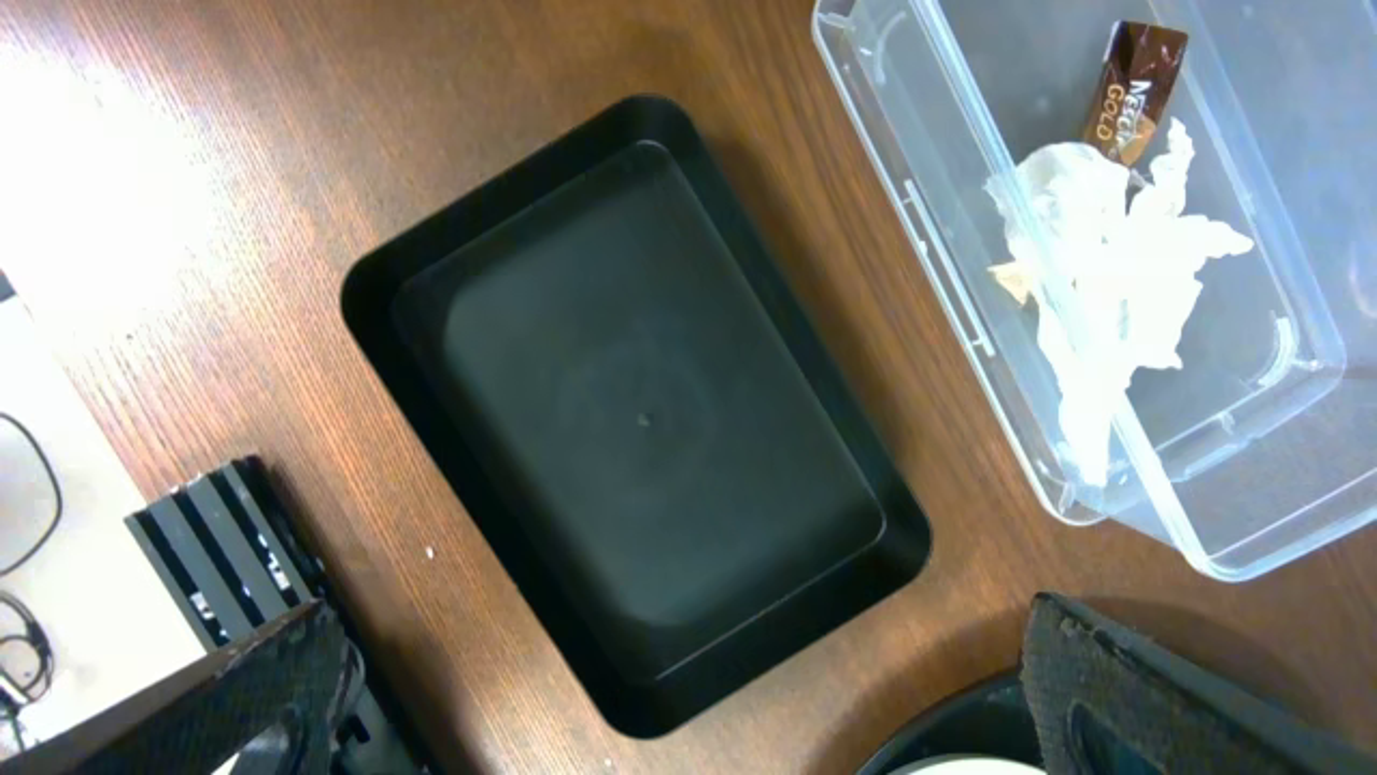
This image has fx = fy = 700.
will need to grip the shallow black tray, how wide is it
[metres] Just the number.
0.197
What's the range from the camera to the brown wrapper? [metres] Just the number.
0.354
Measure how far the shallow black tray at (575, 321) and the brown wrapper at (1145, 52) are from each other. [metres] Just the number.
0.324
